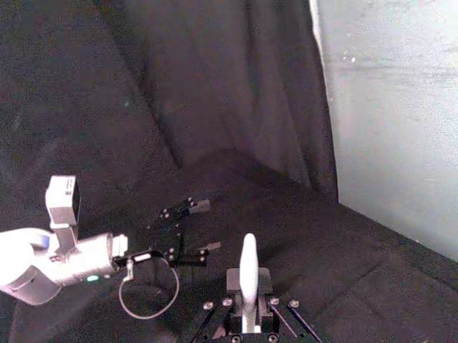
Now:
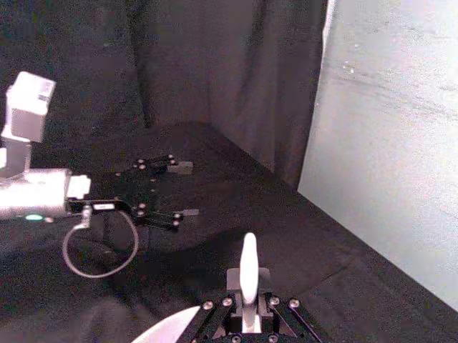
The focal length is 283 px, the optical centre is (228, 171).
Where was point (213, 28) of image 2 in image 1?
[211, 64]
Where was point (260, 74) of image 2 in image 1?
[266, 89]
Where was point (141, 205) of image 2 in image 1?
[171, 249]
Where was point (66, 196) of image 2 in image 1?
[111, 256]
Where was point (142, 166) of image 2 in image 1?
[167, 215]
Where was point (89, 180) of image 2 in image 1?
[126, 238]
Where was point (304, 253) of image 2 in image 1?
[335, 257]
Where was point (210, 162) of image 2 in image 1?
[237, 186]
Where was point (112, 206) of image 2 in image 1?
[149, 256]
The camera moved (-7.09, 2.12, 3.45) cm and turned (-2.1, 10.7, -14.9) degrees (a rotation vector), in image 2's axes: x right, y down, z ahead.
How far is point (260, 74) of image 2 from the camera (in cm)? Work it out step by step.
Match in image 1: (266, 89)
Lens distortion: small
With the camera's turn undone = (266, 89) rotated by (2.1, -10.7, 14.9) degrees = (235, 85)
Disparity in x = 235 - 260 = -25 px
Pixels from centre = 235 - 228 = 7 px
Depth = (focal length * move right - pixels from centre * move ahead) / disparity = (283 * (-7.09) - 7 * 3.45) / (-25) = (-2006.47 - 24.15) / (-25) = -2030.62 / (-25) = 81.2 cm
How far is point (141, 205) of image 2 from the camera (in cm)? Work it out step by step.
Match in image 1: (171, 249)
Lens distortion: small
With the camera's turn undone = (171, 249) rotated by (2.1, -10.7, 14.9) degrees = (96, 217)
Disparity in x = 96 - 141 = -45 px
Pixels from centre = 96 - 228 = -132 px
Depth = (focal length * move right - pixels from centre * move ahead) / disparity = (283 * (-7.09) - (-132) * 3.45) / (-45) = (-2006.47 - (-455.4)) / (-45) = -1551.07 / (-45) = 34.5 cm
